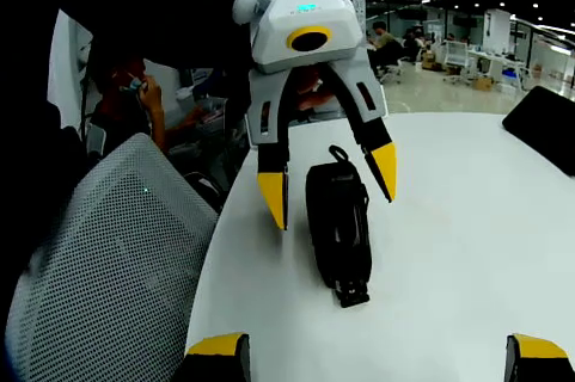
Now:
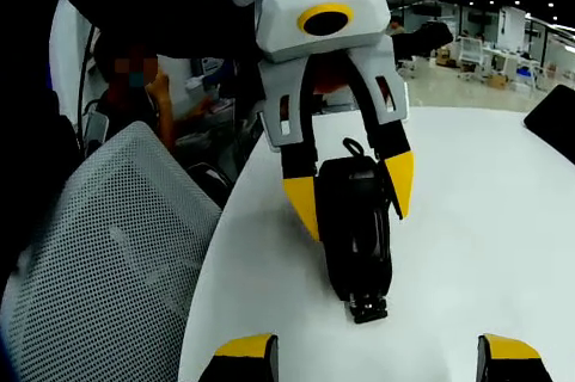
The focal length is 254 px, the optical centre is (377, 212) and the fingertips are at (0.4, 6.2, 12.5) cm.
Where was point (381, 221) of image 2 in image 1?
[360, 215]
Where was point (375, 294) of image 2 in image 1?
[357, 280]
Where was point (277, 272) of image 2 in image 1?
[272, 268]
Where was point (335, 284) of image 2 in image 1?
[323, 272]
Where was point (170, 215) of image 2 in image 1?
[171, 220]
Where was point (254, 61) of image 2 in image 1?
[245, 71]
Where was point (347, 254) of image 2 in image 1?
[331, 245]
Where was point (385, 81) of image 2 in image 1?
[365, 86]
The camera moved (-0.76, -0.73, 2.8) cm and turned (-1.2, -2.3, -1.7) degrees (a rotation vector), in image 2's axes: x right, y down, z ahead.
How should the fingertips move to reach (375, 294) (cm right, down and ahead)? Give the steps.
Same point in image 1: (357, 280)
Lens distortion: small
Without the rotation = (357, 280) rotated by (1.2, 2.3, 1.7) degrees = (365, 274)
Shift in y = 274 - 294 = -20 px
Pixels from centre = 274 - 212 = 62 px
Depth = (focal length * move down - pixels from centre * move ahead) / shift = (254 * (-0.73) - 62 * 2.8) / (-20) = (-185.42 - 173.6) / (-20) = -359.02 / (-20) = 18.0 cm
Right of the camera: about -0.2 cm
Down from the camera: about 6.0 cm
Offset = (right, down, depth) - fingertips = (-0.2, 6.0, 18.0) - (0.4, 6.2, 12.5) = (-0.6, -0.2, 5.5) cm
Would the fingertips close on that exact spot? no
